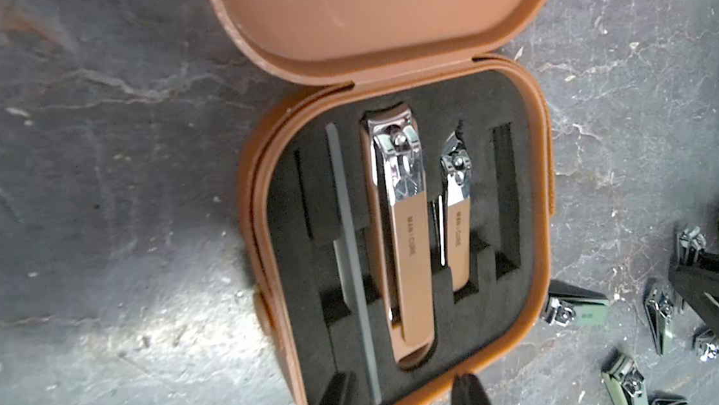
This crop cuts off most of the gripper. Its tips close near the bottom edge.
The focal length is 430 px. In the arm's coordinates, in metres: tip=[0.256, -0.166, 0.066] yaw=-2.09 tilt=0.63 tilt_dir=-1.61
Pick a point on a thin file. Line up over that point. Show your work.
Thin file: pixel (352, 249)
Where the gripper would land: (325, 311)
Gap right in the image ≈ 0.009 m
Gap up in the image ≈ 0.017 m
Image right, in the arm's axes = (cos(yaw), sin(yaw)) = (cos(-2.09), sin(-2.09)) = (-0.496, -0.868)
Image up, in the arm's axes = (-sin(yaw), cos(yaw)) = (0.868, -0.496)
Move = gap right * image right + gap up * image up = 0.009 * (-0.496, -0.868) + 0.017 * (0.868, -0.496) = (0.010, -0.016) m
New position = tip + move = (0.256, -0.166) + (0.010, -0.016) = (0.266, -0.182) m
Distance to move = sqrt(0.010^2 + (-0.016)^2) = 0.019 m
Lined up before the move (within 0.02 m)? 0.019 < 0.02, so yes
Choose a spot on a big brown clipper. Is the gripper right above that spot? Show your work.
Big brown clipper: pixel (403, 215)
Where the gripper would land: (325, 311)
Gap right in the image ≈ 0.025 m
Gap up in the image ≈ 0.026 m
Image right, in the arm's axes = (cos(yaw), sin(yaw)) = (cos(-2.09), sin(-2.09)) = (-0.496, -0.868)
Image up, in the arm's axes = (-sin(yaw), cos(yaw)) = (0.868, -0.496)
Move = gap right * image right + gap up * image up = 0.025 * (-0.496, -0.868) + 0.026 * (0.868, -0.496) = (0.010, -0.035) m
New position = tip + move = (0.256, -0.166) + (0.010, -0.035) = (0.266, -0.201) m
Distance to move = sqrt(0.010^2 + (-0.035)^2) = 0.036 m
Lined up (within 0.02 m)? 0.036 >= 0.02, so no
